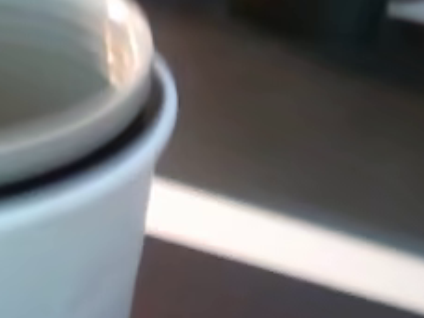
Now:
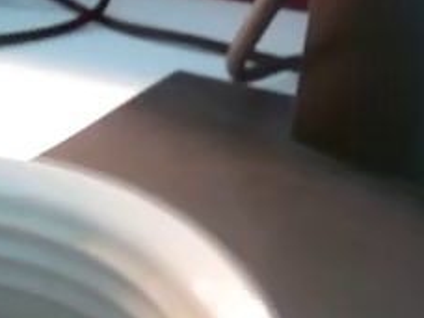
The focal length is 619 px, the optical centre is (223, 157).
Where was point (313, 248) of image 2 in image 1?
[232, 83]
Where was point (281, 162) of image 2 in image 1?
[215, 29]
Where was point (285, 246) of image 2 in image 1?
[211, 82]
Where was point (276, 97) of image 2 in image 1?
out of view
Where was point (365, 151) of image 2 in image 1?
[280, 19]
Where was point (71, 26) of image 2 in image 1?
out of view
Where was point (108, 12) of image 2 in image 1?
out of view
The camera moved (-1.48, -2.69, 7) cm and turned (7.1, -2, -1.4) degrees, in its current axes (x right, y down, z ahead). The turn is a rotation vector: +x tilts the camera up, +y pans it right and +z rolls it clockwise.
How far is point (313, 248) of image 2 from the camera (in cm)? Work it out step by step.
Match in image 1: (232, 83)
Lens distortion: small
With the camera's turn undone = (232, 83) rotated by (-7.1, 2, 1.4) degrees = (254, 161)
Parallax in y = 161 - 248 = -87 px
Pixels from centre = 161 - 157 = 4 px
Depth = (focal length * move down - pixels from centre * move ahead) / parallax = (619 * (-2.69) - 4 * 7) / (-87) = (-1665.11 - 28) / (-87) = -1693.11 / (-87) = 19.5 cm
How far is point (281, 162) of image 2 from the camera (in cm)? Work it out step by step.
Match in image 1: (215, 29)
Lens distortion: small
With the camera's turn undone = (215, 29) rotated by (-7.1, 2, 1.4) degrees = (239, 107)
Parallax in y = 107 - 162 = -55 px
Pixels from centre = 107 - 157 = -50 px
Depth = (focal length * move down - pixels from centre * move ahead) / parallax = (619 * (-2.69) - (-50) * 7) / (-55) = (-1665.11 - (-350)) / (-55) = -1315.11 / (-55) = 23.9 cm
